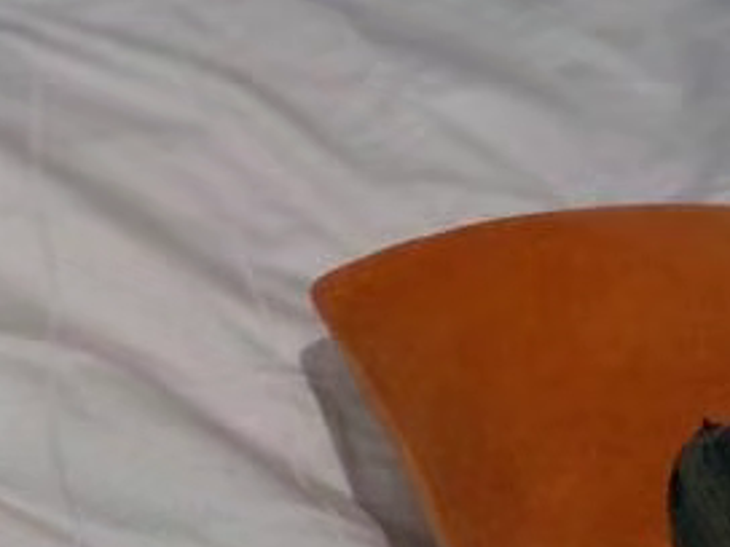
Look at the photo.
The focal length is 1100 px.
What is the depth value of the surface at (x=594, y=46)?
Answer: roughly 0.712 m
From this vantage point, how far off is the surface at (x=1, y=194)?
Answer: roughly 0.595 m
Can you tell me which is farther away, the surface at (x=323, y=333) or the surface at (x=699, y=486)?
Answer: the surface at (x=323, y=333)
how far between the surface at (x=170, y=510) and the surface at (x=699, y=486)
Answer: roughly 0.343 m
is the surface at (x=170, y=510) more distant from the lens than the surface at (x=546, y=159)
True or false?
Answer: false
